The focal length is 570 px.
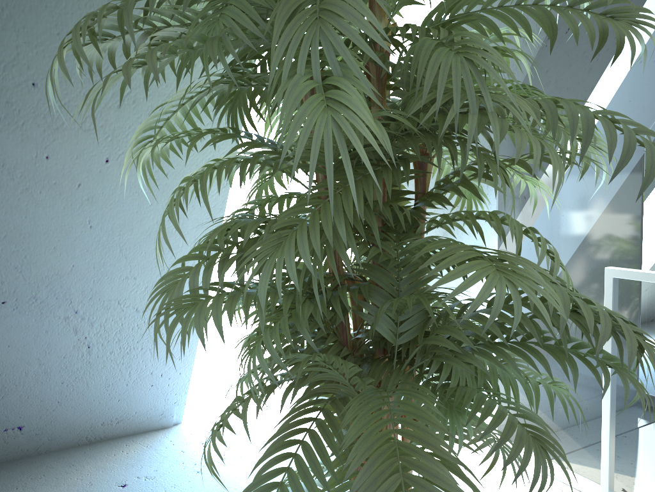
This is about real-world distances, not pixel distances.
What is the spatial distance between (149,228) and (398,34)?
1280 millimetres

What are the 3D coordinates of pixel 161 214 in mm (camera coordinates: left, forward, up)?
(563, 1923, 107)

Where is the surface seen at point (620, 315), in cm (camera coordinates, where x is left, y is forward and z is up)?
(-42, 81, -10)

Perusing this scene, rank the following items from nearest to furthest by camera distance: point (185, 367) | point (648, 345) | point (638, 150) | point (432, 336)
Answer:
point (648, 345), point (432, 336), point (638, 150), point (185, 367)

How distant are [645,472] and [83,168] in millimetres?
2035

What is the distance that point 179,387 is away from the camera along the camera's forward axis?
8.57 feet

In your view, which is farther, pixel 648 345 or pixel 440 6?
pixel 440 6

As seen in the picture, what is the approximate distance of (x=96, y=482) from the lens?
225 centimetres

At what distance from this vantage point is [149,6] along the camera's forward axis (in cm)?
85

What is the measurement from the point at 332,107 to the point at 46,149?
126 centimetres

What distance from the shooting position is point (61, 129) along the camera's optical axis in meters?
1.59

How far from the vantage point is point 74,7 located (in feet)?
4.59

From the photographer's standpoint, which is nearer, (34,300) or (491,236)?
(34,300)

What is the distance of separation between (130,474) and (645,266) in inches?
81.7

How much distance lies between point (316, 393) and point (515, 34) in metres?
0.79

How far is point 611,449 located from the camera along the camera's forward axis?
1844mm

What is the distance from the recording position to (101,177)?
174cm

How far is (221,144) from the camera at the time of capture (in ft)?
6.03

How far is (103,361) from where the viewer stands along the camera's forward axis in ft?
7.50

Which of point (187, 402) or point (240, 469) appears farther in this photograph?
point (187, 402)

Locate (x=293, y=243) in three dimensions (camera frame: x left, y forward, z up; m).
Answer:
(0.05, 0.80, 0.00)

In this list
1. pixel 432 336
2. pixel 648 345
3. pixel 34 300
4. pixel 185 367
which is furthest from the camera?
pixel 185 367

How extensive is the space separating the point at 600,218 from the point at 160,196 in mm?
1496
